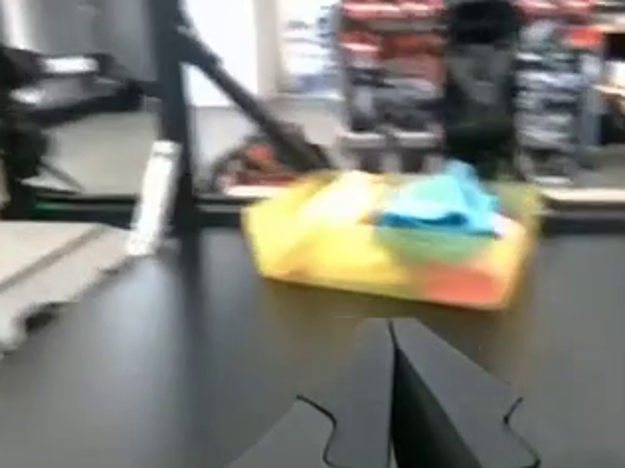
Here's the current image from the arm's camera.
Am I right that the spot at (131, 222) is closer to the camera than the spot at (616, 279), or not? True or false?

False

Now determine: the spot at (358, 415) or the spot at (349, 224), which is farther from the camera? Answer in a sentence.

Comparing the spot at (358, 415) with the spot at (349, 224), the object at greater depth is the spot at (349, 224).

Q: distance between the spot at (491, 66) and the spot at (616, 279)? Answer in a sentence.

Measured in 3D, the distance from the spot at (491, 66) to the spot at (616, 279) is 223 mm.

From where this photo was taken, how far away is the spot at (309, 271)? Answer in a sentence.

From the viewpoint of this photo, the spot at (309, 271) is 589 mm away.

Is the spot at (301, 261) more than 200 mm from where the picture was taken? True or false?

True

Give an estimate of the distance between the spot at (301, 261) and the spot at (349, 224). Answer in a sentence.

Taking depth into account, the spot at (301, 261) and the spot at (349, 224) are 62 mm apart.

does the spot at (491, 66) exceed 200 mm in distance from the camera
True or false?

True

